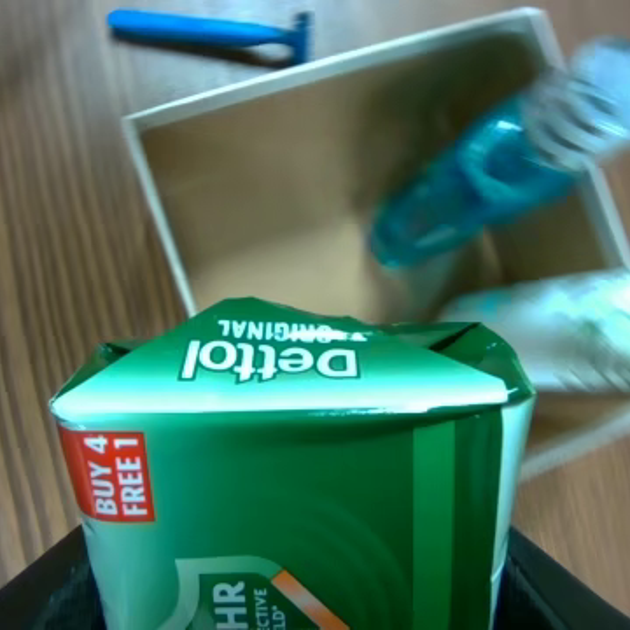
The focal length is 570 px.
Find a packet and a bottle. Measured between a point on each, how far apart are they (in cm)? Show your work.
Packet: at (293, 440), depth ≈ 5.7 cm
Bottle: at (588, 111), depth ≈ 16.8 cm
Offset across the image ≈ 11.2 cm
Depth offset = 16.8 − 5.7 = 11.1 cm
Straight-line distance = √(offset across the image² + depth offset²) = √(11.2² + 11.1²) = 15.8 cm
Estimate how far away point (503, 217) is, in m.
0.23
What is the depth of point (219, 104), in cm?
22.7
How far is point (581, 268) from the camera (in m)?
0.28
